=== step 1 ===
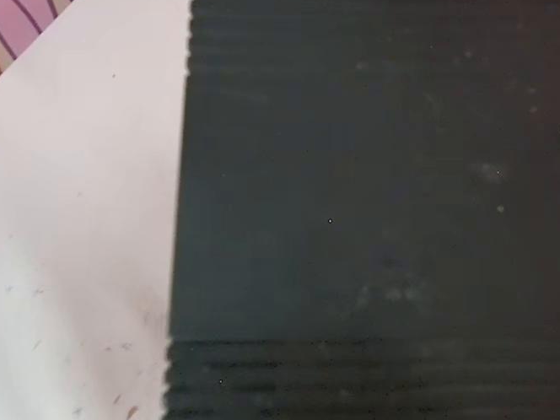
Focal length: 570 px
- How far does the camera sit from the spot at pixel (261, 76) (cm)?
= 8.8
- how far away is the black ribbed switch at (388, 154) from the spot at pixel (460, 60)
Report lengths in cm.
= 1.8
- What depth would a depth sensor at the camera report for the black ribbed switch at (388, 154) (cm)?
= 8.4
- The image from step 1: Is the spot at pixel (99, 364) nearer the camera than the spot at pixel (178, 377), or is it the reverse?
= spot at pixel (178, 377)
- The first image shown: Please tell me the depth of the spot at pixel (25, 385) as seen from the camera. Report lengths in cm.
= 36.5
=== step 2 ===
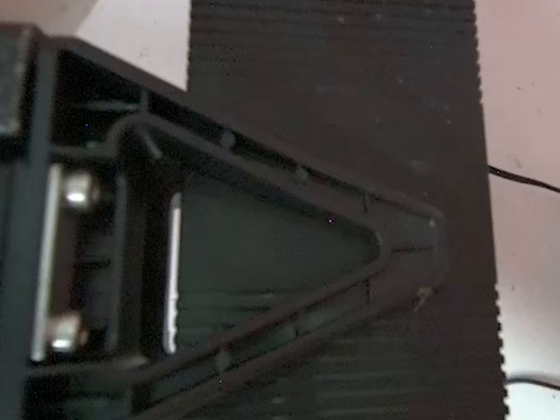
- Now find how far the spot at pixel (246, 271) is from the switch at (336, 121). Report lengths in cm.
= 3.4
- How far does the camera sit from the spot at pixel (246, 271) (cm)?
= 11.3
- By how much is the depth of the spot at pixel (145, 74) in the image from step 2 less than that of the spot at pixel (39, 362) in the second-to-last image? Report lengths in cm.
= 26.5
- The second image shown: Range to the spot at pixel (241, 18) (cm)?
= 12.4
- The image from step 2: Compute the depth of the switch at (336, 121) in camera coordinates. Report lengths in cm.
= 11.9
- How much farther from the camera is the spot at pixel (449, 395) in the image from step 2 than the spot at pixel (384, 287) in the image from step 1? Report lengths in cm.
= 2.5
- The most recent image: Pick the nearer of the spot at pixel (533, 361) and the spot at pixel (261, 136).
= spot at pixel (261, 136)
